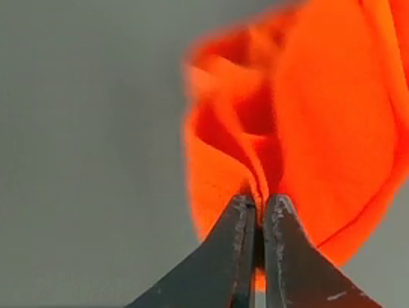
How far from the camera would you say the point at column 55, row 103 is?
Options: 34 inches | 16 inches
16 inches
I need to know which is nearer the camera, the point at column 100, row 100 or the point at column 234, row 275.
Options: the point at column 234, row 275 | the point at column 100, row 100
the point at column 234, row 275
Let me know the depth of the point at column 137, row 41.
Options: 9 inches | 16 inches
16 inches
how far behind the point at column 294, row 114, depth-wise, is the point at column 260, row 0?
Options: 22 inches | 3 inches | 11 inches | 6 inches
3 inches
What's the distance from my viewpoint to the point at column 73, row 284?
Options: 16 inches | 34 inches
16 inches
